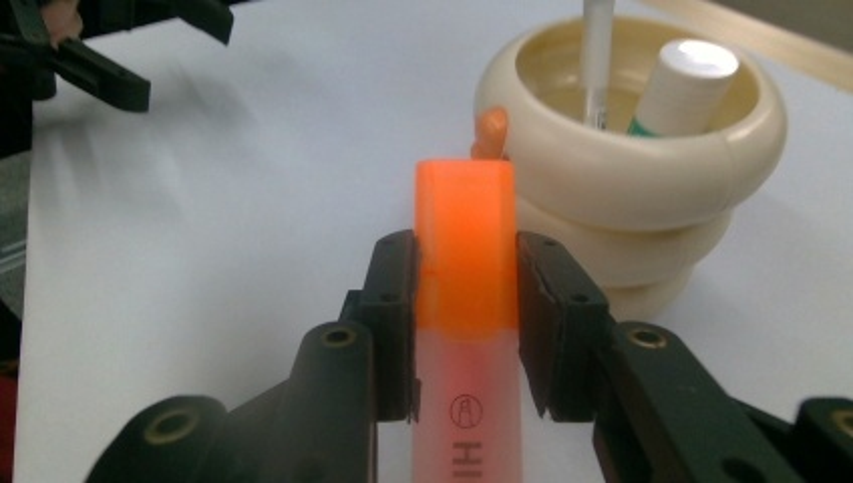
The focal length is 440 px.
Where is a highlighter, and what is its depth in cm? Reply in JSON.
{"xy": [463, 232], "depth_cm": 8.5}
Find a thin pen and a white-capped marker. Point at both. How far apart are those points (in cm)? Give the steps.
Thin pen: at (598, 61), depth ≈ 16.7 cm
White-capped marker: at (683, 85), depth ≈ 14.6 cm
Difference in the image plane ≈ 2.6 cm
Depth difference = 16.7 - 14.6 = 2.1 cm
Distance = √(difference in the image plane² + depth difference²) = √(2.6² + 2.1²) = 3.3 cm
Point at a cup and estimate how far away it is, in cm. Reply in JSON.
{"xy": [644, 190], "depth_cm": 12.5}
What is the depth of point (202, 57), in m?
0.365
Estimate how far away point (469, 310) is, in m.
0.082
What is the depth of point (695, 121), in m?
0.152
